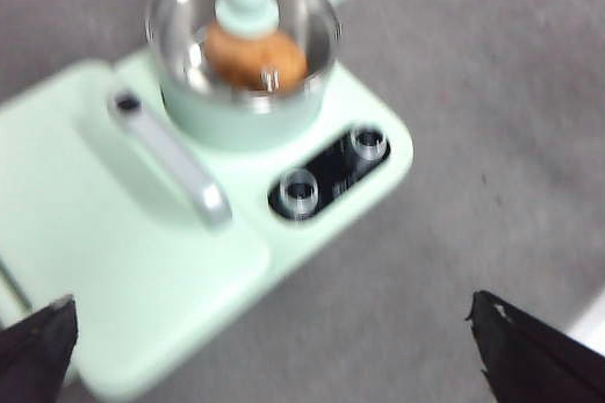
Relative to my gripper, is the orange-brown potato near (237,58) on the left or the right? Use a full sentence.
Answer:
To bring the tool in line with the orange-brown potato near (237,58), nudge it left.
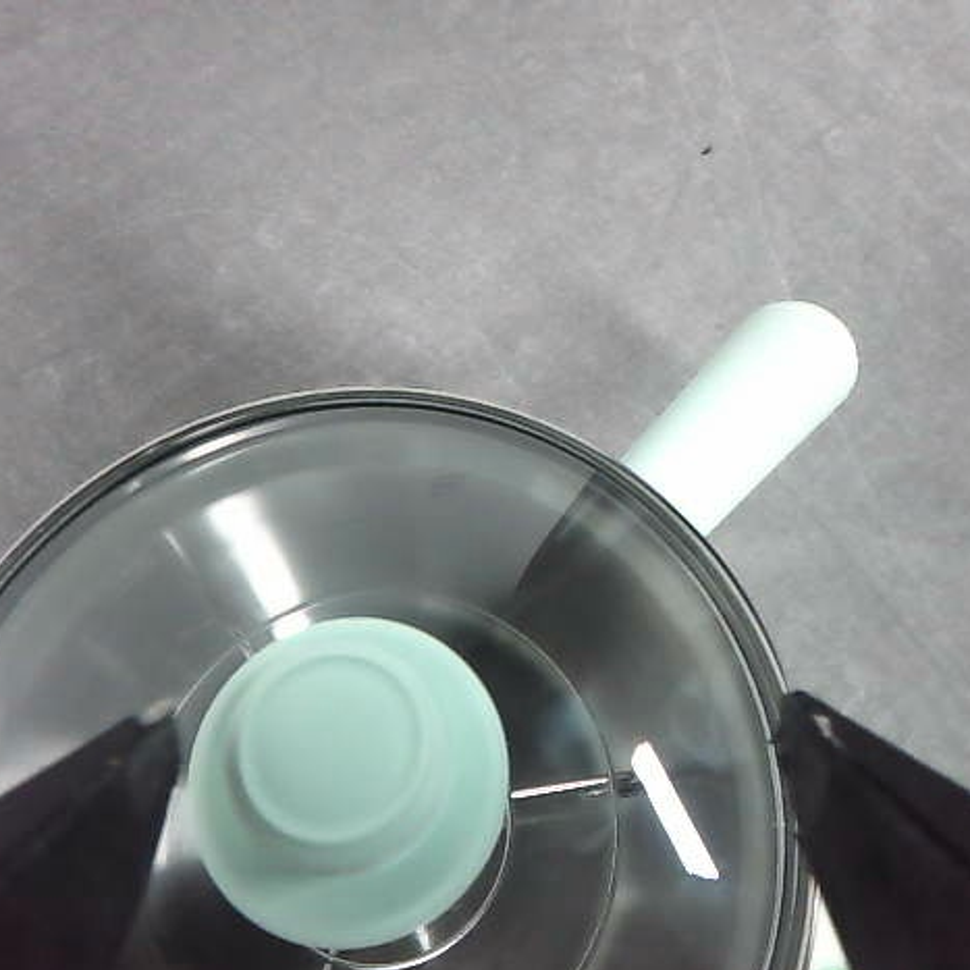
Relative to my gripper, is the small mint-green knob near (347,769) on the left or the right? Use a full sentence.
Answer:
To bring the tool in line with the small mint-green knob near (347,769), nudge it left.
